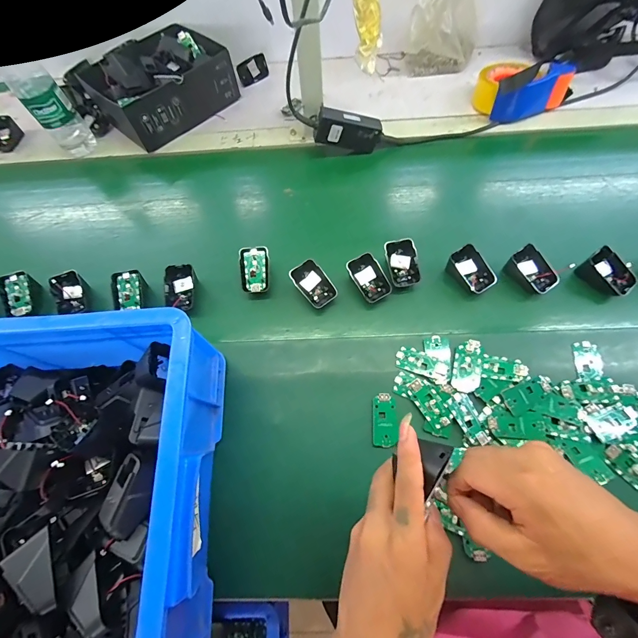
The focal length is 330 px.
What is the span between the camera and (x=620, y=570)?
0.191 meters

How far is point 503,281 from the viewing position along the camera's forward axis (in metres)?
0.492

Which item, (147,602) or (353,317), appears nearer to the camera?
(147,602)

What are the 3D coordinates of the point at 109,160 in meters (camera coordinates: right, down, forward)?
(-0.448, -0.338, 0.705)

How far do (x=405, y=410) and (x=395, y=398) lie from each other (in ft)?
0.061

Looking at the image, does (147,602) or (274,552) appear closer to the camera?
(147,602)

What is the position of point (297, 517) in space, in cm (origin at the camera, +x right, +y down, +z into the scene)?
(-2.8, 25.7, 42.7)

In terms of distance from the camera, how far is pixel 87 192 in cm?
69.1

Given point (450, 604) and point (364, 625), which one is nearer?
point (364, 625)

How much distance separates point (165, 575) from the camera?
0.847ft

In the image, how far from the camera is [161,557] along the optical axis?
0.260 metres

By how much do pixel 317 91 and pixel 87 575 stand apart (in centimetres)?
69.3

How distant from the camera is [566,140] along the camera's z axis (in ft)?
2.060

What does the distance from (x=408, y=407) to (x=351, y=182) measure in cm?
42.3

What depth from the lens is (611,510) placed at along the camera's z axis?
8.26 inches

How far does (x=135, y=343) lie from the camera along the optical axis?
1.228 feet

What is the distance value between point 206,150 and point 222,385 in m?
0.482

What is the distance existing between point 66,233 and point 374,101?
67.1 centimetres

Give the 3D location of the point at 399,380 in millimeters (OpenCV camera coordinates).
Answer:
(107, 81, 436)

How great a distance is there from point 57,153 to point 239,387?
65.3cm

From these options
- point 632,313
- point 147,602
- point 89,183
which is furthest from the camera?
point 89,183

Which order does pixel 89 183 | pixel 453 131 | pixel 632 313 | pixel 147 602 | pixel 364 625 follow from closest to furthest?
pixel 364 625, pixel 147 602, pixel 632 313, pixel 453 131, pixel 89 183

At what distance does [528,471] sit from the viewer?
0.708 ft
